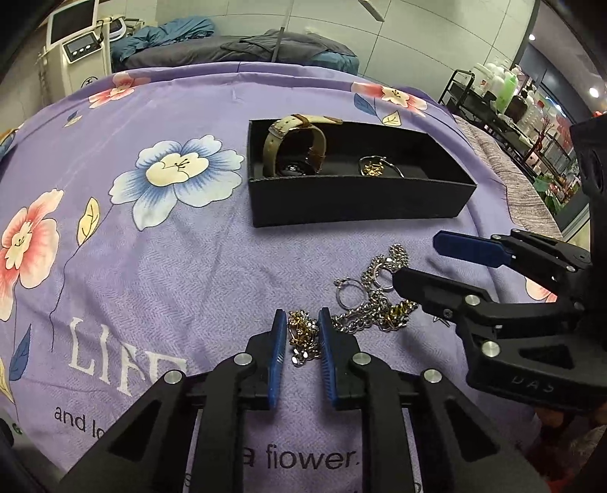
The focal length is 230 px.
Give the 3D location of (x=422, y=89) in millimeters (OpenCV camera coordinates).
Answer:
(667, -934, 924)

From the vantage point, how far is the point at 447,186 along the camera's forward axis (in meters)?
0.155

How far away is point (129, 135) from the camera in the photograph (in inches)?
8.33

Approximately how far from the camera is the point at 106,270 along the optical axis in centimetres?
11.7

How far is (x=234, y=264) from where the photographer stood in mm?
139

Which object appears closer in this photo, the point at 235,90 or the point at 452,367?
the point at 452,367

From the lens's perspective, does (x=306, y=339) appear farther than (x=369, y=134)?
No

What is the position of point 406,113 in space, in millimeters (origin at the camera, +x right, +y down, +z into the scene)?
(165, -229, 295)

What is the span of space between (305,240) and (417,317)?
9.1 cm

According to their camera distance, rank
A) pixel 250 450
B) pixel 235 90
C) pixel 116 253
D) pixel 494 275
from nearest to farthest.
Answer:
1. pixel 250 450
2. pixel 116 253
3. pixel 494 275
4. pixel 235 90

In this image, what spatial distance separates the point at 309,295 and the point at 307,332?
0.075 feet

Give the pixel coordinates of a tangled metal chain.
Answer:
(302,336)

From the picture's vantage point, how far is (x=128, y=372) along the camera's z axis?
9.0cm

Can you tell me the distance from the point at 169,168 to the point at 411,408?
0.249 metres

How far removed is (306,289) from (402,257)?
0.249 ft

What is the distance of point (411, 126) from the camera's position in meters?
0.296

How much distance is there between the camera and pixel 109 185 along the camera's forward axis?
0.163m

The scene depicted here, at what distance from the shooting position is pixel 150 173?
0.587 ft
